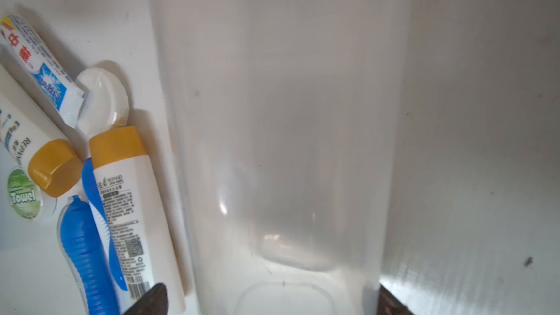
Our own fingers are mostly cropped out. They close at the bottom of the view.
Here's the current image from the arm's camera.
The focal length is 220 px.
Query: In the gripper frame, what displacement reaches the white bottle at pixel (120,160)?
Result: 92 mm left, then 31 mm up, then 65 mm forward
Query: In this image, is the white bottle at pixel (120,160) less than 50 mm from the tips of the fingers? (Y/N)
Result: N
